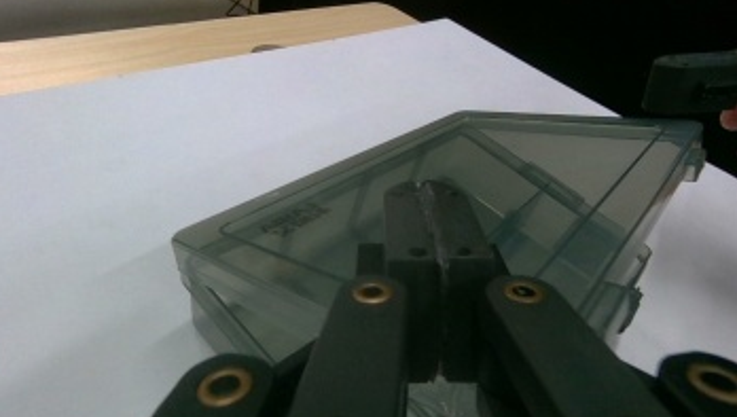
Q: Hey, which is nearer the camera, the spot at column 100, row 123 or the spot at column 157, row 329?
A: spot at column 157, row 329
Q: Compute the depth of the spot at column 43, row 369 in camera coordinates. Report lengths in centimeters. Leave out the unit.
A: 16.6
Q: When you look at this picture and think about how far things are from the camera, which would you say is nearer, the spot at column 257, row 293 or the spot at column 735, row 111?
A: spot at column 257, row 293
Q: Which is more close to camera, the spot at column 502, row 318 or the spot at column 445, row 83?
A: spot at column 502, row 318
Q: Length of the straight line joining the spot at column 502, row 318 and the spot at column 157, row 329 in centimeters? Leave out the unit.
A: 16.4
